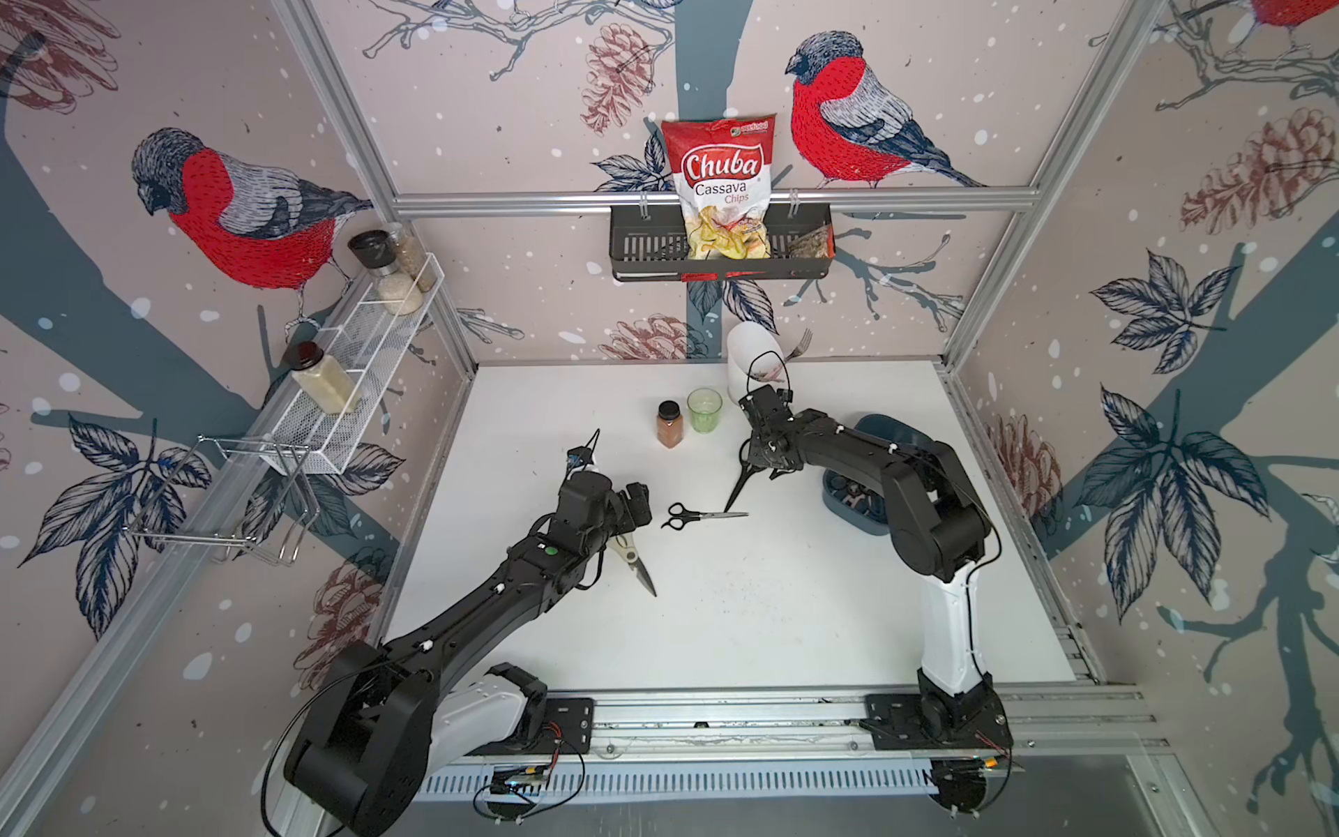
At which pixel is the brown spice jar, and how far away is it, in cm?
(670, 418), 100.5 cm
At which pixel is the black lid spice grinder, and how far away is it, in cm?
(376, 251), 78.7 cm
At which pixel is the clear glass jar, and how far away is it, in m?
(411, 252), 0.863 m
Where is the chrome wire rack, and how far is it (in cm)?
(263, 501), 70.0 cm
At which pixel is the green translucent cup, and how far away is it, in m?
(704, 404), 1.090 m
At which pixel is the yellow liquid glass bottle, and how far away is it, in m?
(323, 379), 0.673 m
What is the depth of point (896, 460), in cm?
58.8
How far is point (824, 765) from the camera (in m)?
0.719
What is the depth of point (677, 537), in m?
0.951
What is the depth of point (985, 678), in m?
0.642
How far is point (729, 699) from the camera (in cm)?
78.1
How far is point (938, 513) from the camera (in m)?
0.554
